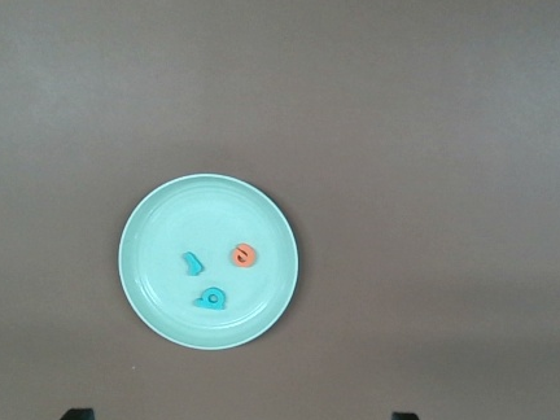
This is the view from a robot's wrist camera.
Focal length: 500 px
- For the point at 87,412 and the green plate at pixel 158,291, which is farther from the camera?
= green plate at pixel 158,291
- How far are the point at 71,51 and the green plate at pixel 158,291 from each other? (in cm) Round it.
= 28
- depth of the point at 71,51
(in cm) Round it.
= 56
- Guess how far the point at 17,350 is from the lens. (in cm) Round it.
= 60
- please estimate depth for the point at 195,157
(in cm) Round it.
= 57
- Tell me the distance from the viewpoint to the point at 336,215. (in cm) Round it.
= 57
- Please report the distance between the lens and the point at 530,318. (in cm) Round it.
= 58
